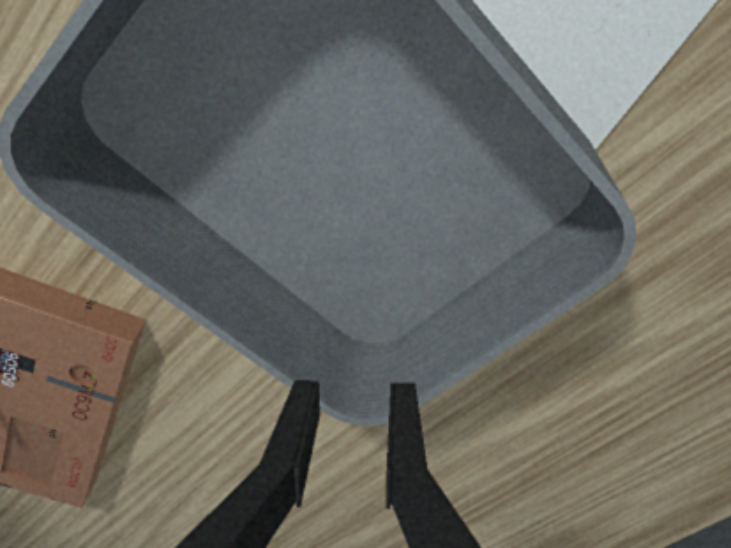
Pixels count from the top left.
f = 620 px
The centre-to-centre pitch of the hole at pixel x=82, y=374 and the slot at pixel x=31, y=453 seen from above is 3.9 in.
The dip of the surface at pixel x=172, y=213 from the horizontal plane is 90 deg.
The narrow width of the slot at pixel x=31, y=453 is 1.4 in.
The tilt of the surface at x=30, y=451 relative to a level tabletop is 0 deg.
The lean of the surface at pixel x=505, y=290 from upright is 0 deg.
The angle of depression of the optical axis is 56 deg.
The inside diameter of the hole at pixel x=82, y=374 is 0.7 in.
